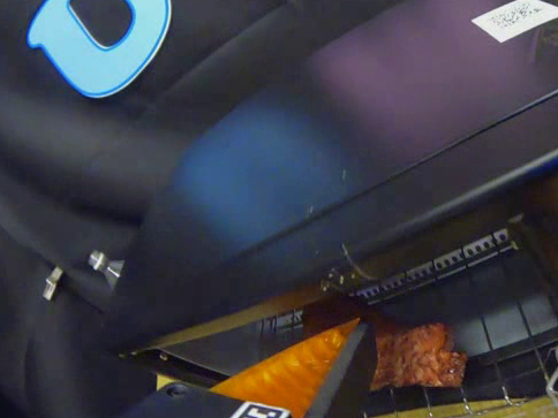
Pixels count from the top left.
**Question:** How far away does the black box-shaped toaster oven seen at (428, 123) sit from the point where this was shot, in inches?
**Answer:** Relative to the camera, the black box-shaped toaster oven seen at (428, 123) sits at a depth of 3.8 in.

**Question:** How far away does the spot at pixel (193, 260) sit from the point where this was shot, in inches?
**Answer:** Relative to the camera, the spot at pixel (193, 260) sits at a depth of 6.5 in.

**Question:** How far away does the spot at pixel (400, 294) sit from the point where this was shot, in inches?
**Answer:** Relative to the camera, the spot at pixel (400, 294) sits at a depth of 11.4 in.

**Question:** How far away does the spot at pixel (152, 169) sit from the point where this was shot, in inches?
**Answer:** Relative to the camera, the spot at pixel (152, 169) sits at a depth of 29.2 in.

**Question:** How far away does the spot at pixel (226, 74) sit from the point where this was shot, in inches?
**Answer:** Relative to the camera, the spot at pixel (226, 74) sits at a depth of 24.0 in.

